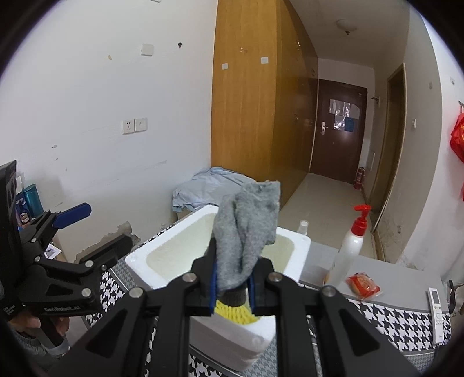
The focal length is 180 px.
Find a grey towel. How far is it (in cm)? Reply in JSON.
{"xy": [246, 229], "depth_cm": 10.4}
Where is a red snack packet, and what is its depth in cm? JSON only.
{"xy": [362, 286], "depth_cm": 27.6}
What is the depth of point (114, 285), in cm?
29.1
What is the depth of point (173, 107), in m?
1.12
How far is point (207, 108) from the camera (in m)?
1.41
